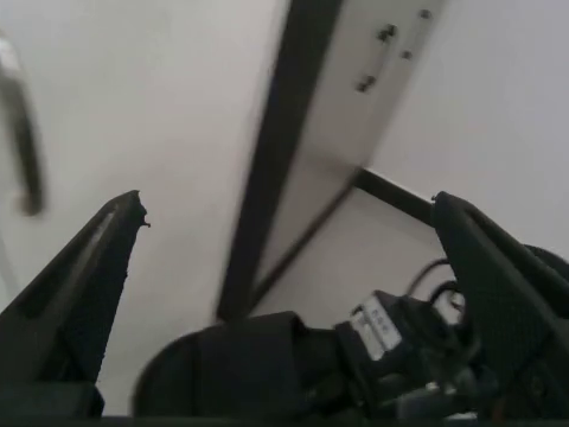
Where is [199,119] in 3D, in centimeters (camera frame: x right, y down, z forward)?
(-6.8, -7.5, 30.5)

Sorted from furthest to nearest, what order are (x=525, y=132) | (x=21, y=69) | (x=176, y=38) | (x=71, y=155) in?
(x=525, y=132) → (x=176, y=38) → (x=71, y=155) → (x=21, y=69)

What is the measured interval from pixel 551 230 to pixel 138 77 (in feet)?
3.96

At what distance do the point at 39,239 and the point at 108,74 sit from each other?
0.330 ft

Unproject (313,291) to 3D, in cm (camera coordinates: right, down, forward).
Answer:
(6.9, 19.2, 95.8)

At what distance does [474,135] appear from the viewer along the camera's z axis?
42.31 inches

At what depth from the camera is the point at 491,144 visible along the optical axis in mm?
1073

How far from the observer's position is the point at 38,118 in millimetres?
178

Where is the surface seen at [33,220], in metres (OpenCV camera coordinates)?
(-0.134, 0.003, 0.196)

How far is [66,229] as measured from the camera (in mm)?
222

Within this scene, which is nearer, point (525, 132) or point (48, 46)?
point (48, 46)

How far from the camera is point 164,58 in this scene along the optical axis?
0.814 ft

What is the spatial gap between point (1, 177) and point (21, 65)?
0.05 meters

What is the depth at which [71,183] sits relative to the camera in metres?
0.21

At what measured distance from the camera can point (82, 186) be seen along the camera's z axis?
0.22 metres

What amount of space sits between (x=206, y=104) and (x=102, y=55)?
0.11 m

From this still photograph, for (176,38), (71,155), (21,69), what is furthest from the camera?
(176,38)

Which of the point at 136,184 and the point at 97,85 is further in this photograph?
the point at 136,184

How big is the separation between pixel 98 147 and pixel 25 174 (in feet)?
0.15

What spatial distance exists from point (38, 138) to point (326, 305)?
854 mm

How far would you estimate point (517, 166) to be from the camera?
1.06m

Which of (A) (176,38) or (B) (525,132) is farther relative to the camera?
(B) (525,132)

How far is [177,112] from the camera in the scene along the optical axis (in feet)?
0.91
